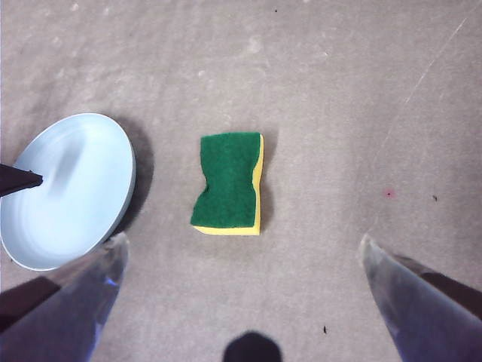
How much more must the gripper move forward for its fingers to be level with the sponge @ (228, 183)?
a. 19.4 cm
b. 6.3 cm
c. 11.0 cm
a.
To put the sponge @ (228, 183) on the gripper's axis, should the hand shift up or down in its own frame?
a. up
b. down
b.
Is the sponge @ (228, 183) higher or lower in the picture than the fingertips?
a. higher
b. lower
a.
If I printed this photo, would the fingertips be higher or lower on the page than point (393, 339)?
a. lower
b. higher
b.
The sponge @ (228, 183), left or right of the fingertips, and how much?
left 1.8 cm
